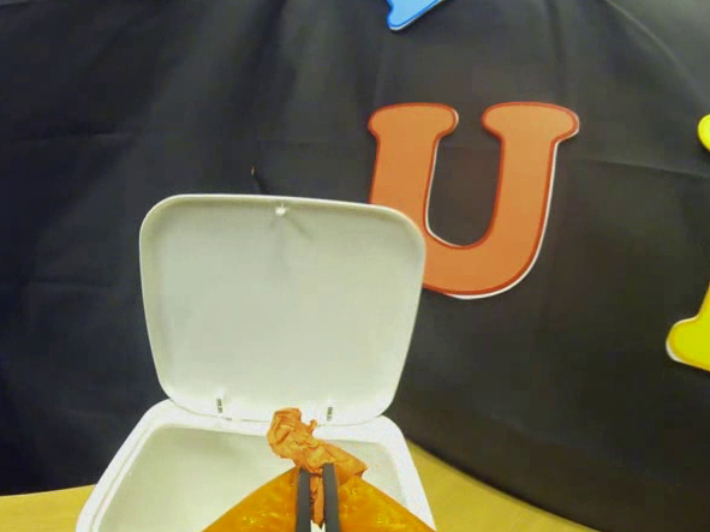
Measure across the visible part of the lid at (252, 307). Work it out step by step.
True size ≈ 20.5 cm
Edge pixels: (144, 303), (415, 314)
Size in the image = √((415 − 144)² + (314 − 303)²) = 271 px
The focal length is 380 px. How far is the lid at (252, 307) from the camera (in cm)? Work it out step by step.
Distance = focal length × true size ÷ size in the image = 380 × 20.5 ÷ 271 = 28.7 cm
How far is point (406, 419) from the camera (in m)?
0.612
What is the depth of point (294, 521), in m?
0.096
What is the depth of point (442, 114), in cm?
47.6
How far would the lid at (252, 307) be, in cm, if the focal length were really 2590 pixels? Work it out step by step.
Distance = focal length × true size ÷ size in the image = 2590 × 20.5 ÷ 271 = 195.9 cm
